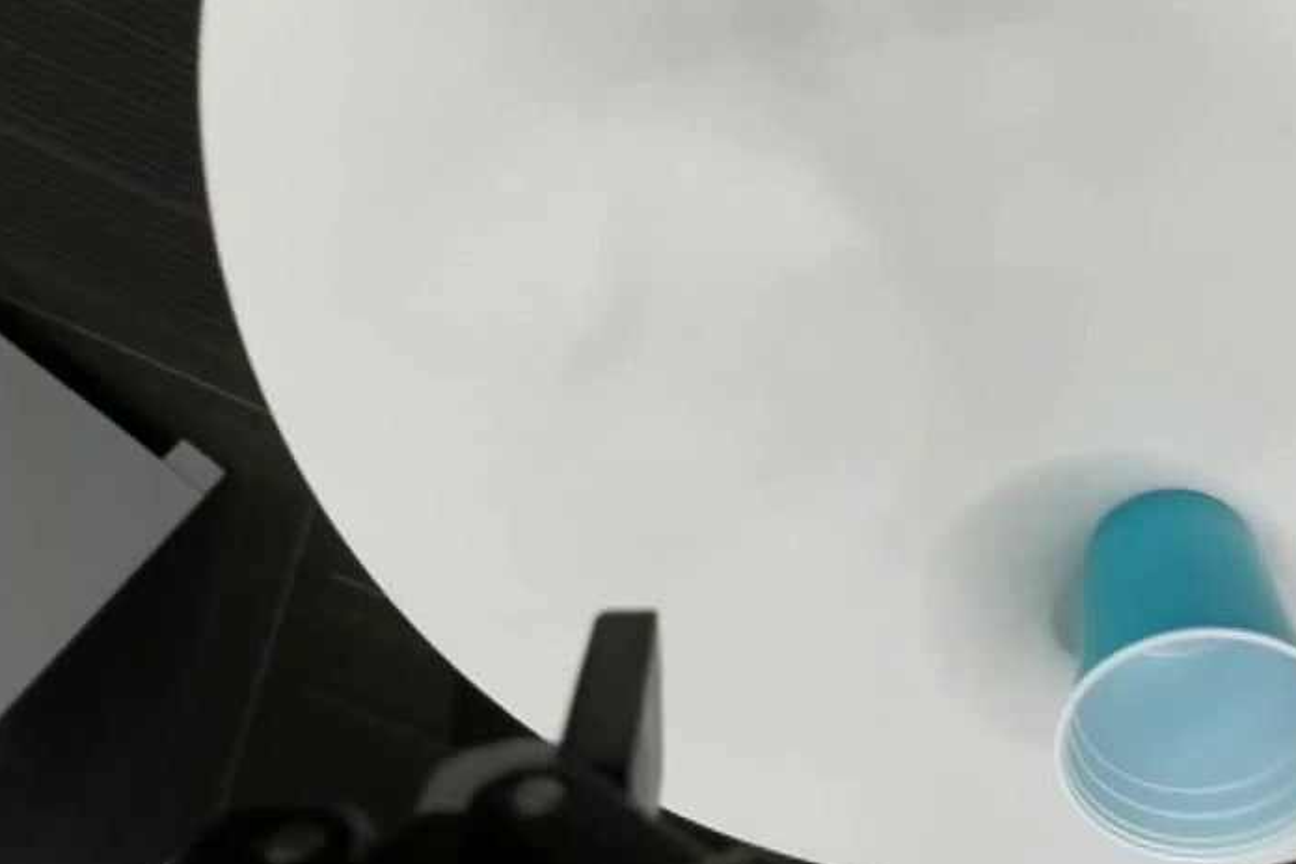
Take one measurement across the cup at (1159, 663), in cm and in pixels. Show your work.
True span ≈ 12.4 cm
Edges: (1089, 544), (1266, 844)
Apparent span = √((1266 - 1089)² + (844 - 544)²) = 348 px
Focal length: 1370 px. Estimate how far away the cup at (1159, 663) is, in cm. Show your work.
Depth = focal length × true span / apparent span = 1370 × 12.4 / 348 = 48.8 cm
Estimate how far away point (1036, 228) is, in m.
0.480
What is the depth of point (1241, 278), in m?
0.479
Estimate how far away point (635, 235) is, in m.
0.504
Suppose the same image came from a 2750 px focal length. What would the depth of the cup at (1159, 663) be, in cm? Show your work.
Depth = focal length × true span / apparent span = 2750 × 12.4 / 348 = 98.0 cm
